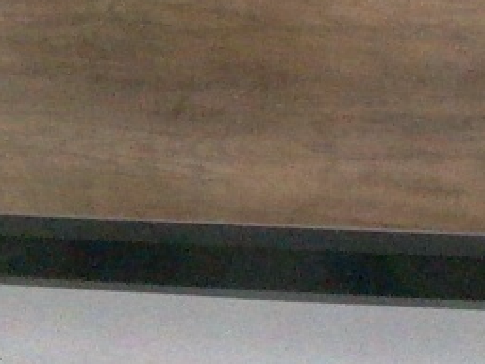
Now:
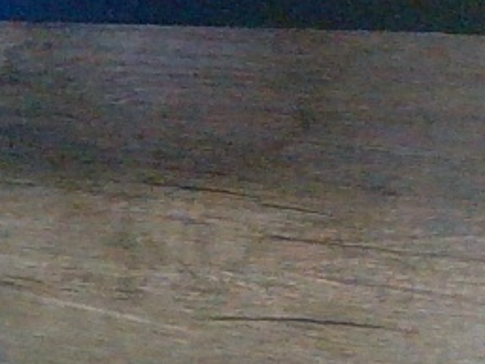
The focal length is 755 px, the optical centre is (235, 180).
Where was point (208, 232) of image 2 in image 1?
moved
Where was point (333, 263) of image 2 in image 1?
moved
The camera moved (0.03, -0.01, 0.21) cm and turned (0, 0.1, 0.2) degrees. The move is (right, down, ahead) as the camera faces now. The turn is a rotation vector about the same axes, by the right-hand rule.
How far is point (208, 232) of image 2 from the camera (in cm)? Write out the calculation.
Same point in image 1: it moved, so can't triangulate
Depth by eye ≈ 24.7 cm
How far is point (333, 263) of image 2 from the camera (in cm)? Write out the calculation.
Same point in image 1: it moved, so can't triangulate
Depth by eye ≈ 24.8 cm
